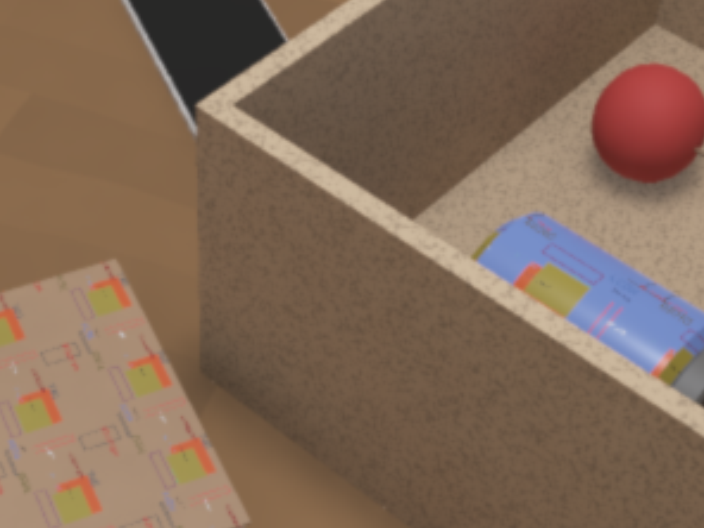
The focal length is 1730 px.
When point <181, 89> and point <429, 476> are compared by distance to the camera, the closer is point <429, 476>.
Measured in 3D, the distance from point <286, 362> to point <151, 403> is six centimetres.
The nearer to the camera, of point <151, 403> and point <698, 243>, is point <151, 403>.
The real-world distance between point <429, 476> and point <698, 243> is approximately twenty-four centimetres.
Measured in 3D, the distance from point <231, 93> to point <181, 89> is twenty-five centimetres.
